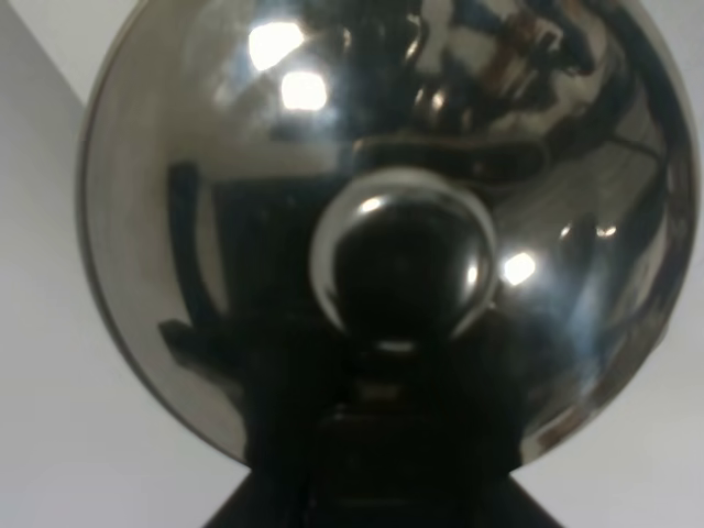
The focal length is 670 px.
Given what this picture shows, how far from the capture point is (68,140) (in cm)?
36.2

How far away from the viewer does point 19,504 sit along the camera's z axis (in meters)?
0.36

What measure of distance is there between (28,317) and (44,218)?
0.172 ft

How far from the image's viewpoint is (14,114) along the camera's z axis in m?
0.34

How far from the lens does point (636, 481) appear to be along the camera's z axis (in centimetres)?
40.1

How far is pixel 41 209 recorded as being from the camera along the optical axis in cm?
35.2

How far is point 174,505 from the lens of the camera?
14.75 inches

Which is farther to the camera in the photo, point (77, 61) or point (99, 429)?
point (99, 429)

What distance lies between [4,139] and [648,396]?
1.131ft

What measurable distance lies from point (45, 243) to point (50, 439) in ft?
0.34

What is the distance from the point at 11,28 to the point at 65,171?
0.07 metres

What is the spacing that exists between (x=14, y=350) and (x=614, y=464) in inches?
13.46

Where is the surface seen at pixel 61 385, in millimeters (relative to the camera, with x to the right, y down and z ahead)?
(-160, 63, 363)

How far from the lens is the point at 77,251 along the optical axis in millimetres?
368

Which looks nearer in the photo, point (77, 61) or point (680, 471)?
point (77, 61)

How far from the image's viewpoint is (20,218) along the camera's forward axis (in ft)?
1.12

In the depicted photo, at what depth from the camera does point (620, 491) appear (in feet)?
1.34

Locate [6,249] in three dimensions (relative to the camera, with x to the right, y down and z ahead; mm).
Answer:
(-176, -10, 338)

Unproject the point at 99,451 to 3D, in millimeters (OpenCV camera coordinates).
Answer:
(-142, 100, 370)

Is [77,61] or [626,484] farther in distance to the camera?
[626,484]

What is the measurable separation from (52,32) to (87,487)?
0.23 meters
